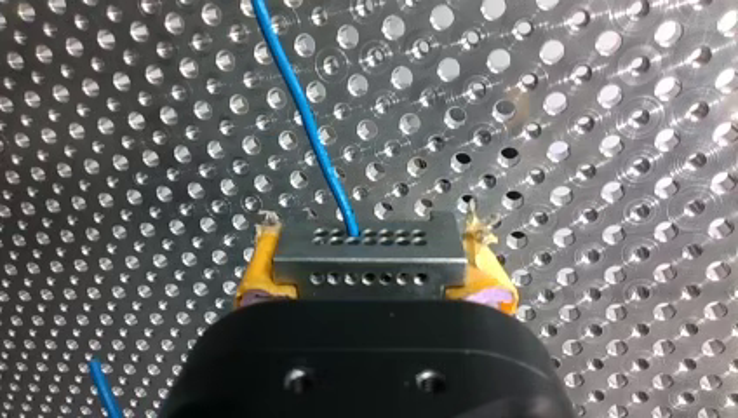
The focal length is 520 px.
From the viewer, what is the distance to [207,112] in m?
0.255

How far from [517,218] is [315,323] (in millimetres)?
169

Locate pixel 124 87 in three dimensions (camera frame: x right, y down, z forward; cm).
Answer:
(-12.1, -6.3, 26.1)

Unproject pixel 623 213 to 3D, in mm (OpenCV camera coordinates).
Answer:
(108, -1, 220)

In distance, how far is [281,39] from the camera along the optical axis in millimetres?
228

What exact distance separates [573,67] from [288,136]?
0.128 metres

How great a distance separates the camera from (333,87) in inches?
9.11

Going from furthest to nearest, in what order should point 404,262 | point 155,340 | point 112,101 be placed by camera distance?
point 155,340 → point 112,101 → point 404,262

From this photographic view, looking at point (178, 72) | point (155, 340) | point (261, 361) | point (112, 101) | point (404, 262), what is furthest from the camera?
point (155, 340)

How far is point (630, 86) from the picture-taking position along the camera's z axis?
0.654 ft

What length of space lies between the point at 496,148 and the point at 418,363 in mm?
164

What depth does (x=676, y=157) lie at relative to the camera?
206 mm

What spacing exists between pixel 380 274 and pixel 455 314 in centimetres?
3.3

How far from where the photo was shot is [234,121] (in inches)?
9.90

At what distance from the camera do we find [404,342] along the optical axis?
7.9 cm

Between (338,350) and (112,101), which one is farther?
(112,101)

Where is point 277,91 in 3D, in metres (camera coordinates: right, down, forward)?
(-0.041, -0.057, 0.240)

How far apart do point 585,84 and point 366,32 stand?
90mm

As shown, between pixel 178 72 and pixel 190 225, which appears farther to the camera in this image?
pixel 190 225

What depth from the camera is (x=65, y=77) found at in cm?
26.7

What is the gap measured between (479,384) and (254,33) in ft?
0.659

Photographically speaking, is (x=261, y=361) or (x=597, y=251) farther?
(x=597, y=251)

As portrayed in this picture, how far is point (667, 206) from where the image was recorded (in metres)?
0.214
